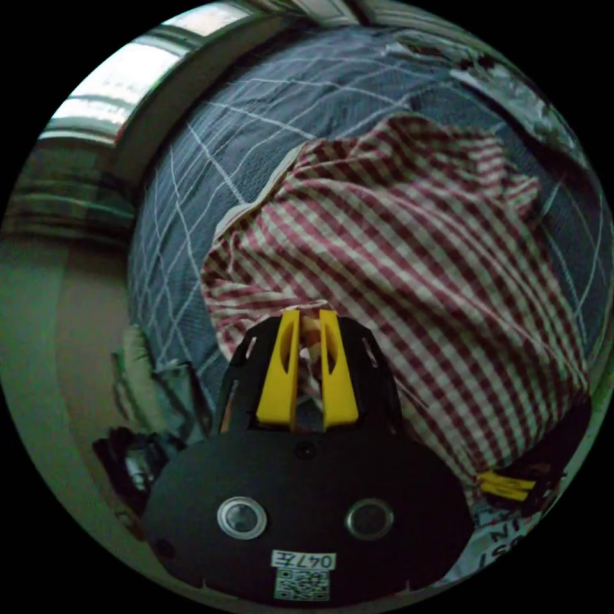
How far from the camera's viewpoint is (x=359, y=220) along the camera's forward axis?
19.1 centimetres

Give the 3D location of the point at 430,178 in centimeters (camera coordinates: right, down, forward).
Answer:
(15.4, -17.1, 16.0)

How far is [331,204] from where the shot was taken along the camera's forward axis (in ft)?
0.66

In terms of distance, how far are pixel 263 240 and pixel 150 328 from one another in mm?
636

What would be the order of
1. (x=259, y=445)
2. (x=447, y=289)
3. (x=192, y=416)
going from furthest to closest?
(x=192, y=416)
(x=447, y=289)
(x=259, y=445)

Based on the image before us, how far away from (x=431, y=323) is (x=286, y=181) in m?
0.27

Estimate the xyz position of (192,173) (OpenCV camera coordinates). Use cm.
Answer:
(-37.4, -44.1, 39.4)

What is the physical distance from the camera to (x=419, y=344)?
0.17 metres

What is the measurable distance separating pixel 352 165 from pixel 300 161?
87 mm

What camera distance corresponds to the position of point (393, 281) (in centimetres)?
17.2

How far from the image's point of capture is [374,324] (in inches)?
7.54

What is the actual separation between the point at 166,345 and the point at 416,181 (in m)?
0.70

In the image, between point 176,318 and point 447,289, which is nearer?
point 447,289

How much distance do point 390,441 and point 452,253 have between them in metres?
0.19

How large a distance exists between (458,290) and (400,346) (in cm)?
8.7

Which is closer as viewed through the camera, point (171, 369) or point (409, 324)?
point (409, 324)

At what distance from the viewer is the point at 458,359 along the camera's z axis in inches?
5.93

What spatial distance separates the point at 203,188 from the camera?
13.90 inches

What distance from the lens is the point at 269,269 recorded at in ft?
0.80

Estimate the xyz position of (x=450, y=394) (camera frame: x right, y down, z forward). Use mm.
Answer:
(158, 93, 152)

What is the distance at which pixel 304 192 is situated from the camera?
0.21 meters

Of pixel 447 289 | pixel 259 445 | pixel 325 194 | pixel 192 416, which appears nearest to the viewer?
pixel 259 445

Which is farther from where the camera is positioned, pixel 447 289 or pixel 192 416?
pixel 192 416
